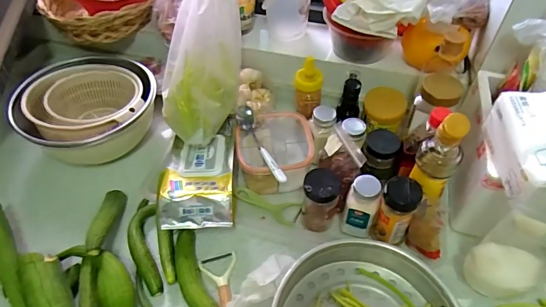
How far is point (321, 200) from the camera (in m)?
0.615
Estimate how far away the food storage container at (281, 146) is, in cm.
72.6
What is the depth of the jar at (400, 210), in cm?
60.6
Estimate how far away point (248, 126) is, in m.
0.658
